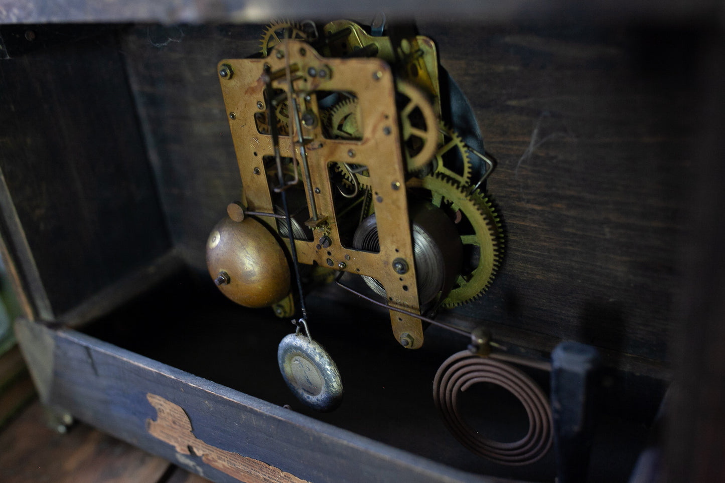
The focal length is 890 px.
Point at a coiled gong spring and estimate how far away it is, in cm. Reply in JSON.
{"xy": [506, 379], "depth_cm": 37.1}
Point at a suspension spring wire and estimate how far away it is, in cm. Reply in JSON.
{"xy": [282, 191], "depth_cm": 40.9}
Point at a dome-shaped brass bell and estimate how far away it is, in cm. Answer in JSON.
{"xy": [247, 263], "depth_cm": 43.7}
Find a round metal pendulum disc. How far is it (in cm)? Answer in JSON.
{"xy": [309, 372], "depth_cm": 42.6}
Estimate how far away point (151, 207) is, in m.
0.563
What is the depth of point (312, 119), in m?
0.390
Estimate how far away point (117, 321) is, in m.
0.522
